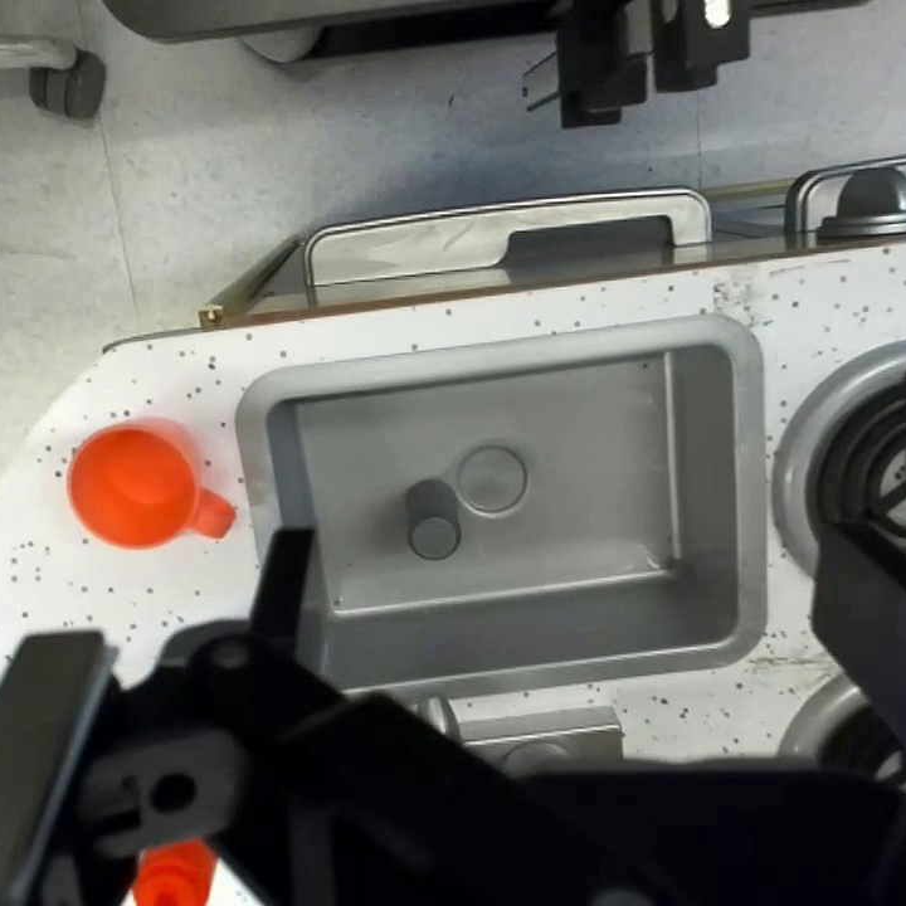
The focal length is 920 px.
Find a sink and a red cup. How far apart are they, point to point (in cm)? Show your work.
Sink: pixel (748, 503), depth ≈ 44.4 cm
Red cup: pixel (128, 483), depth ≈ 45.0 cm
Gap in the image plane ≈ 30.0 cm
Depth gap = 45.0 − 44.4 = 0.6 cm
Distance = √(gap in the image plane² + depth gap²) = √(30.0² + 0.6²) = 30.0 cm
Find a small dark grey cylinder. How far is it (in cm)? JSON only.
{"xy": [437, 519], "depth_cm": 50.2}
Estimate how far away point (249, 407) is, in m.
0.44
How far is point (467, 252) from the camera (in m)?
0.54
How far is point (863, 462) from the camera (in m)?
0.43
